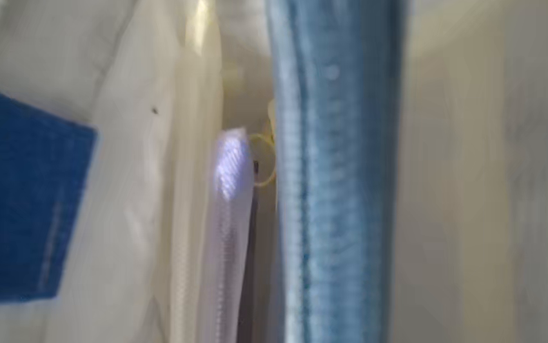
i need the depth for the surface at (144, 11)
Give it in cm.

12.1

Quick check: how far is the surface at (144, 11) from the surface at (10, 282)? Give it in cm.

7.0

Give the 3D distance separating the surface at (73, 101) and the surface at (108, 54). Give it in cm.

1.5

How far is it from the surface at (17, 226) over to the surface at (97, 19)? Give it in cm.

4.7

What's the camera's distance to the surface at (3, 283)? Give it in cm.

8.8

